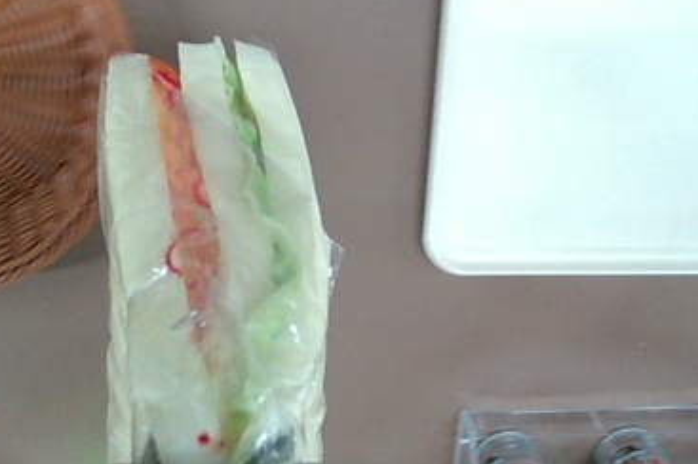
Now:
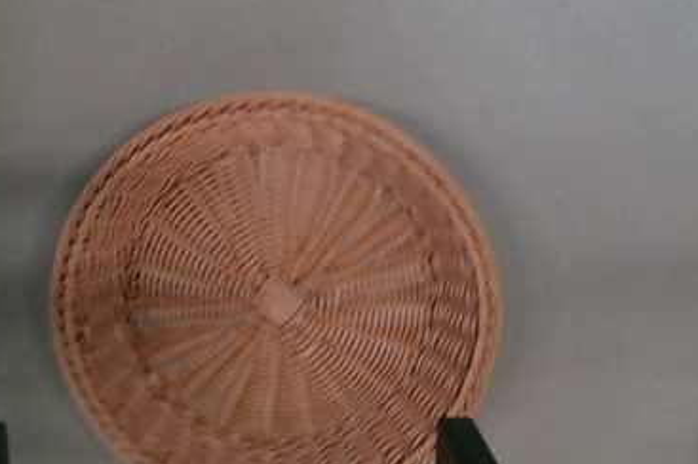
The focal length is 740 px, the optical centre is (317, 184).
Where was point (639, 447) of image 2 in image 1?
[334, 212]
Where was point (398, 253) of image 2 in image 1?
[38, 6]
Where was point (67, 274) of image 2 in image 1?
out of view
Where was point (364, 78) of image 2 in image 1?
out of view
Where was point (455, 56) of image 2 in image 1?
out of view
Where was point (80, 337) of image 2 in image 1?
out of view
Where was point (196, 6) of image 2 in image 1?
out of view
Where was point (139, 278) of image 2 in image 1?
out of view
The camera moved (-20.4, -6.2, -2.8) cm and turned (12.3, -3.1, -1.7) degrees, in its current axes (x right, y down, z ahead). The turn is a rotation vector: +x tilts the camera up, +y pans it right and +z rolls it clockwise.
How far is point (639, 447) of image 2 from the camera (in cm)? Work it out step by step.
In image 1: (334, 212)
Lens distortion: small
Corrected for the turn = (334, 212) rotated by (-12.3, 3.1, 1.7) degrees = (372, 376)
Disparity in x = 372 - 639 = -267 px
Pixels from centre = 372 - 317 = 55 px
Depth = (focal length × move right - pixels from centre × move ahead) / disparity = (740 × (-20.4) - 55 × (-2.8)) / (-267) = (-15096 - (-154)) / (-267) = -14942 / (-267) = 56.0 cm
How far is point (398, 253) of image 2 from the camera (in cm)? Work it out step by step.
In image 1: (38, 6)
Lens distortion: small
Corrected for the turn = (38, 6) rotated by (-12.3, 3.1, 1.7) degrees = (93, 163)
Disparity in x = 93 - 398 = -305 px
Pixels from centre = 93 - 317 = -224 px
Depth = (focal length × move right - pixels from centre × move ahead) / disparity = (740 × (-20.4) - (-224) × (-2.8)) / (-305) = (-15096 - 627.2) / (-305) = -15723.2 / (-305) = 51.6 cm
